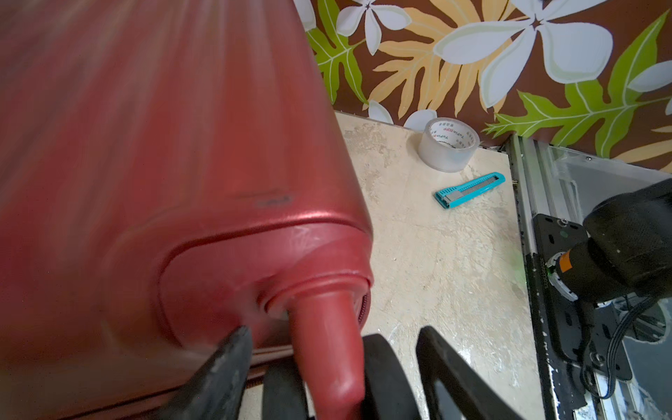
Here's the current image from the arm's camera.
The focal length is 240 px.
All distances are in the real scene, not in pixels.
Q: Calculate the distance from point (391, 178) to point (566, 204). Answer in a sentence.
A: Point (391, 178) and point (566, 204) are 30 centimeters apart.
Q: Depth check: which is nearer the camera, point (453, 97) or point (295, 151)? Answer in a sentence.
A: Depth-wise, of point (453, 97) and point (295, 151), the nearer is point (295, 151).
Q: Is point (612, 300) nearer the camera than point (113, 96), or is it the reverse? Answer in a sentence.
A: Between point (612, 300) and point (113, 96), the one closer to the camera is point (113, 96).
